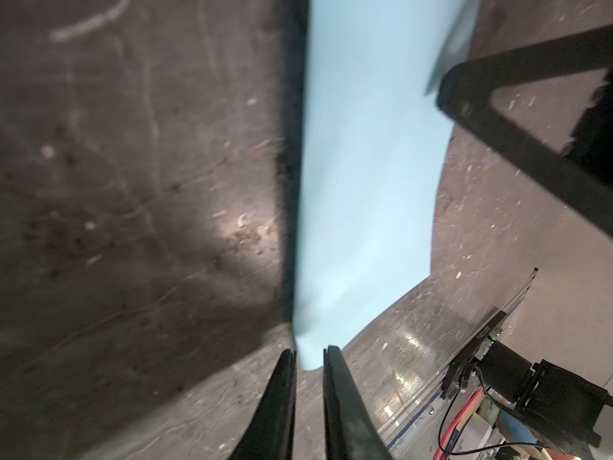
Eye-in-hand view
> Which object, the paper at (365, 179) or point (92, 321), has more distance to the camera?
the paper at (365, 179)
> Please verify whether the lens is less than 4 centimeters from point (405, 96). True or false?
false
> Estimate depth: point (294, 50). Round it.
about 6 centimeters
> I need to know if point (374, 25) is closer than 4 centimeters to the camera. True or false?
false
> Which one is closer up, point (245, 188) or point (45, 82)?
point (45, 82)
